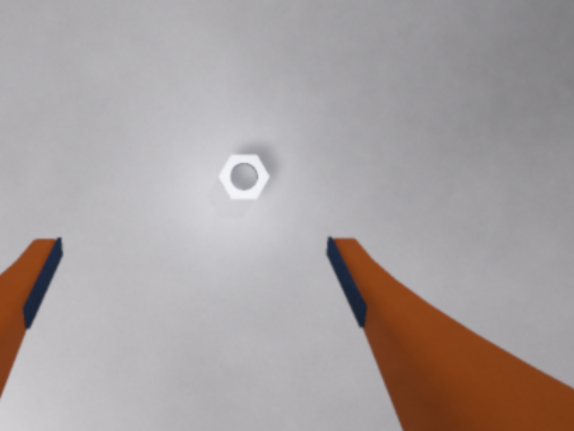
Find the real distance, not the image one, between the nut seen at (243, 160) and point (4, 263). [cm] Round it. distance from the nut seen at (243, 160) to point (4, 263) is roughly 10cm
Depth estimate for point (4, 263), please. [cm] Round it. Point (4, 263) appears at a camera distance of 23cm.
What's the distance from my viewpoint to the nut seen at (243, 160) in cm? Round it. The camera is separated from the nut seen at (243, 160) by 23cm.
